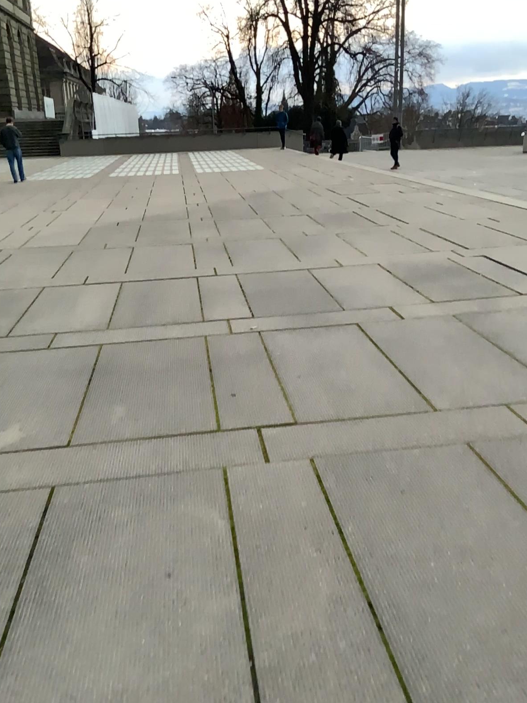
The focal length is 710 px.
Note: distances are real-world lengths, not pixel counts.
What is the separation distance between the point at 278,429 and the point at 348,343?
56.7 inches

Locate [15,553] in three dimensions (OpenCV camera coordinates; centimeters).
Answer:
(-92, 75, 264)

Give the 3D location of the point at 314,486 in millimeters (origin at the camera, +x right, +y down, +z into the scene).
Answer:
(218, 573, 3002)

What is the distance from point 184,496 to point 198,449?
0.45 metres

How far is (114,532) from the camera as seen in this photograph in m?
2.73

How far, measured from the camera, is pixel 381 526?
2.68m

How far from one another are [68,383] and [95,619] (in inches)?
89.6

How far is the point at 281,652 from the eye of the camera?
2.08 metres

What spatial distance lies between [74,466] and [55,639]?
1193 mm

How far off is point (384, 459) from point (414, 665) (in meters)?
1.28

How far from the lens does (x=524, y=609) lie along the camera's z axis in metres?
2.20

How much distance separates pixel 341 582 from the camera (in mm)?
2371

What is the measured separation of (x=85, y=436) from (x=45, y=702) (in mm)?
1765

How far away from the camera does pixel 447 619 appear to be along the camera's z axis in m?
2.17

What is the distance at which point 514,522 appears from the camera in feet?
8.70

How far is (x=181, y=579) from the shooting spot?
244cm

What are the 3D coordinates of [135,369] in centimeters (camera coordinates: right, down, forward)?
(-81, 12, 450)

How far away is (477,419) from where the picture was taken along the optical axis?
358cm
